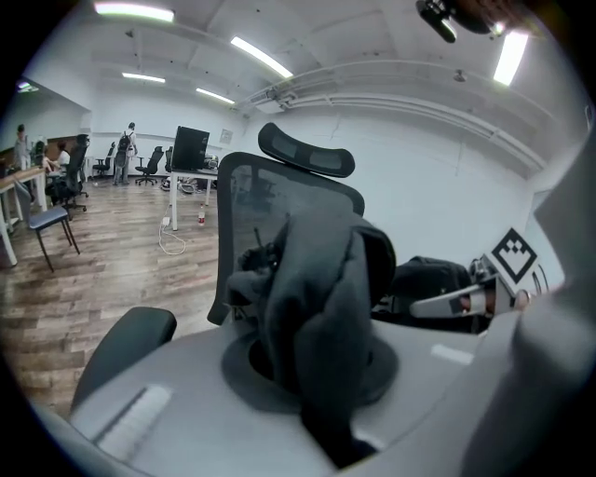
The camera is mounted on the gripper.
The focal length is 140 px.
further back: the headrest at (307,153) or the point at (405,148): the point at (405,148)
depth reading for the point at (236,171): 14.5 in
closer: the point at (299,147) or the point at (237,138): the point at (299,147)
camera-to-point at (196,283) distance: 37.0 in
